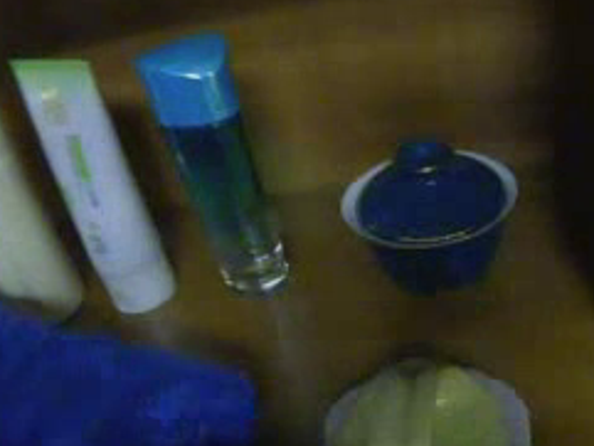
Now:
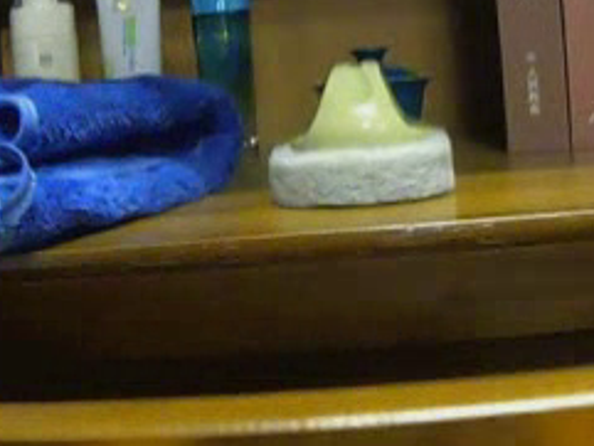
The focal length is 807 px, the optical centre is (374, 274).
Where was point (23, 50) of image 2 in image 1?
out of view
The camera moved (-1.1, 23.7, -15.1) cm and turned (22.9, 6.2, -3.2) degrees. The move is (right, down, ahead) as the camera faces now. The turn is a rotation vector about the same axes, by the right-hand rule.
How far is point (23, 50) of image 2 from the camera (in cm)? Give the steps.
Match in image 1: out of view, so can't triangulate
Estimated depth: about 45.7 cm
